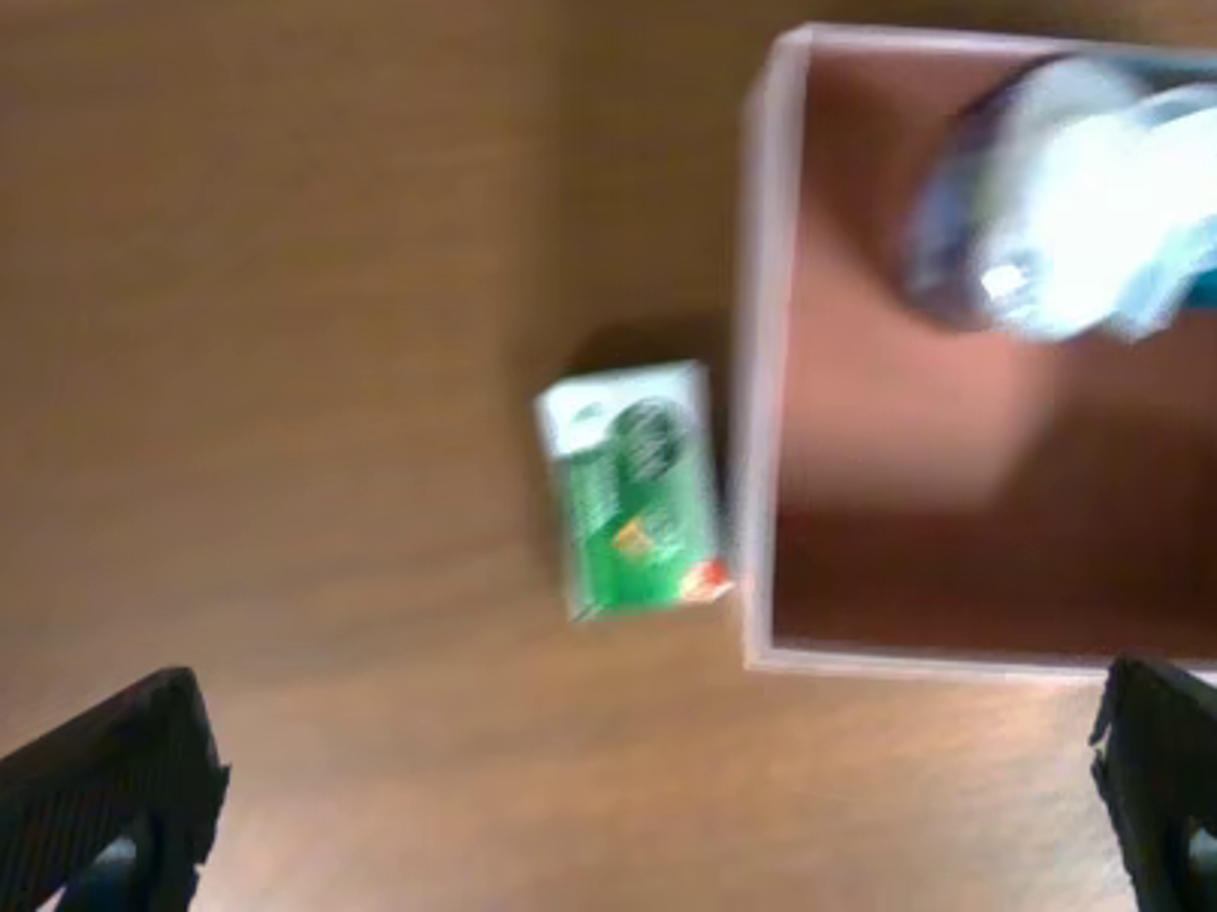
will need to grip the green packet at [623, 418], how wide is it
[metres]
roughly 0.057 m
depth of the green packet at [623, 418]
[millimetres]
roughly 359 mm
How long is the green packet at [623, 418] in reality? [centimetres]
roughly 8.7 cm
